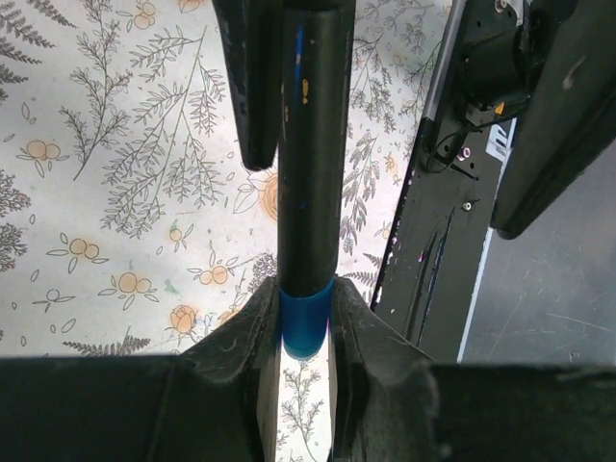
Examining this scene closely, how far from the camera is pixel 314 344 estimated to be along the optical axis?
132 millimetres

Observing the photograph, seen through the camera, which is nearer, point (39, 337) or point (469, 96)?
point (39, 337)

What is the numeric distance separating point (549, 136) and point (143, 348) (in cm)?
26.3

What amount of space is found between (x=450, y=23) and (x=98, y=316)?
0.410 metres

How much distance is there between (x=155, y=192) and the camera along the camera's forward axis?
0.276 meters

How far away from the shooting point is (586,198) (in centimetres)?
54.4

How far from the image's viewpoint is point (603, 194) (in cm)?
56.5

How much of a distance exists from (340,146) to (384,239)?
0.938 ft

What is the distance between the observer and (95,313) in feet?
0.849

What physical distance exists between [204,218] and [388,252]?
0.170m

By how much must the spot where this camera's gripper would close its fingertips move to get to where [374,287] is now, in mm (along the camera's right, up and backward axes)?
(59, -30, -219)

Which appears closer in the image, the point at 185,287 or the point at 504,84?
the point at 185,287

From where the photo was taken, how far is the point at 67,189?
0.251 metres

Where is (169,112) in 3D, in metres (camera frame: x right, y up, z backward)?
(-0.093, 0.080, -0.281)

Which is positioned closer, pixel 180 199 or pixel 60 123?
pixel 60 123

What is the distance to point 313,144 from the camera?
9.0 centimetres

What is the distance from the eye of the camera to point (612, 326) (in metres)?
0.583

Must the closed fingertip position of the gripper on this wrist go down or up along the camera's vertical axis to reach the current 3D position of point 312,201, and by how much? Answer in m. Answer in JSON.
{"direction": "up", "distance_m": 0.027}

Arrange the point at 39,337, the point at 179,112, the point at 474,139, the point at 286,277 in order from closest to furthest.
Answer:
the point at 286,277, the point at 39,337, the point at 179,112, the point at 474,139

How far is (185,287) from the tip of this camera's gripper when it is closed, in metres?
0.163

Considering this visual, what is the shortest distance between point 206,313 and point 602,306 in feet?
1.831

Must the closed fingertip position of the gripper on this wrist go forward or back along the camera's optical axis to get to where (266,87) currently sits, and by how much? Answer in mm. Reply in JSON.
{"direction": "back", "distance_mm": 54}

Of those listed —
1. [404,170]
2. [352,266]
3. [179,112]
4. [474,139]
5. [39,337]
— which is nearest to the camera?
[39,337]

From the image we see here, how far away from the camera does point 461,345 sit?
0.421m

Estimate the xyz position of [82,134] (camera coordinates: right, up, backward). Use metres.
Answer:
(-0.138, 0.059, -0.255)

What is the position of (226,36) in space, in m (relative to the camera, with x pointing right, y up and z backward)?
(-0.017, 0.041, -0.088)

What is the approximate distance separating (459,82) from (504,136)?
0.323 feet
